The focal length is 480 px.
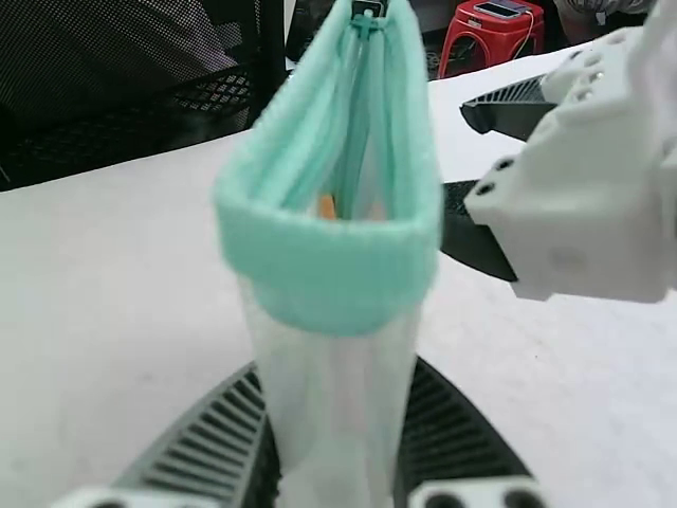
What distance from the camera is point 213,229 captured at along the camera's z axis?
386mm

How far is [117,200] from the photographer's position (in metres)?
0.417

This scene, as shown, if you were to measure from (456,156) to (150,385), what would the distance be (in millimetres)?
330

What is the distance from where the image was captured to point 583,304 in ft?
1.052

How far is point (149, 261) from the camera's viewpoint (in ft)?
1.179

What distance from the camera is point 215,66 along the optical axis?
66.7 centimetres

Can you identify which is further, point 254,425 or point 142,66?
point 142,66

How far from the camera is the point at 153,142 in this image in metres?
0.682

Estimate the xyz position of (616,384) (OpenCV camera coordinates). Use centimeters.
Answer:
(15.9, 7.4, 27.7)

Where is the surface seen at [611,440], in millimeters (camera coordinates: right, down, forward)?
(143, 97, 252)

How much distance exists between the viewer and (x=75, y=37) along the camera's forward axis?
0.577 metres

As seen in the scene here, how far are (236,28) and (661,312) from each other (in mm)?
594

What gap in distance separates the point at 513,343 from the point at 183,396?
202 millimetres

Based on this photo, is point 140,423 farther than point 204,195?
No

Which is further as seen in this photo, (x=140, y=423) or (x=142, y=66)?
(x=142, y=66)

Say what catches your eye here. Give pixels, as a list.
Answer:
- pouch (329,243)
- red stool (492,25)

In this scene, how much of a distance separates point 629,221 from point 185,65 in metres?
0.660

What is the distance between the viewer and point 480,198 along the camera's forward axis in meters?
0.136
